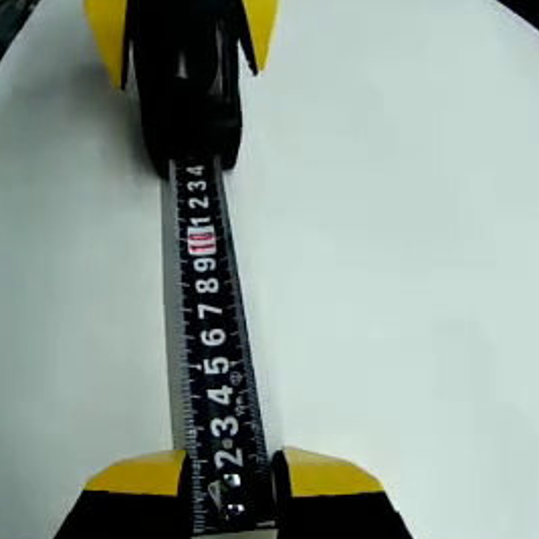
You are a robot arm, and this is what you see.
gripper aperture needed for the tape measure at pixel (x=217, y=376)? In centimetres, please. Approximately 2.2 cm
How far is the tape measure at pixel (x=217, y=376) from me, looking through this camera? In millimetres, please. Approximately 130 mm
